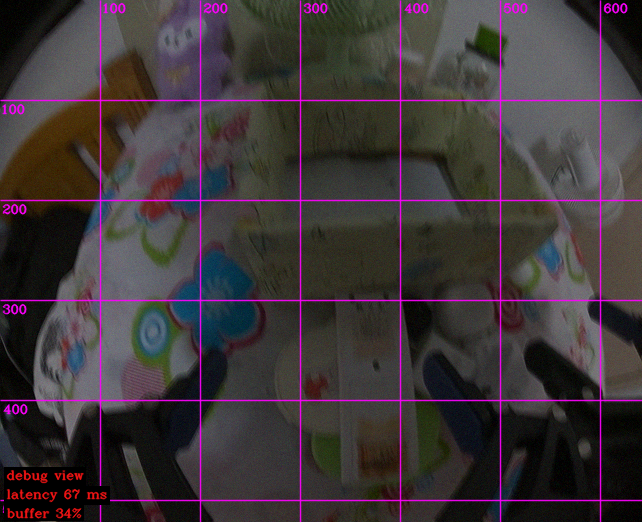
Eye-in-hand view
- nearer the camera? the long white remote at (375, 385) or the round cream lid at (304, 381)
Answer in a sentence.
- In the comparison between the long white remote at (375, 385) and the round cream lid at (304, 381), the closer to the camera is the long white remote.
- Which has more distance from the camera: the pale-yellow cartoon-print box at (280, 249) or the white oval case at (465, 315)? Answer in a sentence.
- For the white oval case at (465, 315) versus the pale-yellow cartoon-print box at (280, 249), the deeper object is the white oval case.
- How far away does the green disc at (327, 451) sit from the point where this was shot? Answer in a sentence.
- The distance between the lens and the green disc at (327, 451) is 5.4 inches.
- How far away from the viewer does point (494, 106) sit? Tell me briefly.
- The z-distance from the camera to point (494, 106) is 15.1 inches.
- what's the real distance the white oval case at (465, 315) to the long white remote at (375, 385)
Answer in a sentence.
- As the crow flies, the white oval case at (465, 315) to the long white remote at (375, 385) is 3.7 inches.
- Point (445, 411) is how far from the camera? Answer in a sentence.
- Seen from the camera, point (445, 411) lies at a depth of 3.3 inches.
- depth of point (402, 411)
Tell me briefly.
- The photo places point (402, 411) at a depth of 4.7 inches.
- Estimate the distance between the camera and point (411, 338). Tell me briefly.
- In camera coordinates, point (411, 338) has a depth of 6.7 inches.
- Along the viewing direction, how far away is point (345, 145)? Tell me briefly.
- The depth of point (345, 145) is 8.1 inches.
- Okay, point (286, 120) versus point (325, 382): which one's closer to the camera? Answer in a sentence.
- Checking point (286, 120) against point (325, 382), the one with less depth is point (325, 382).
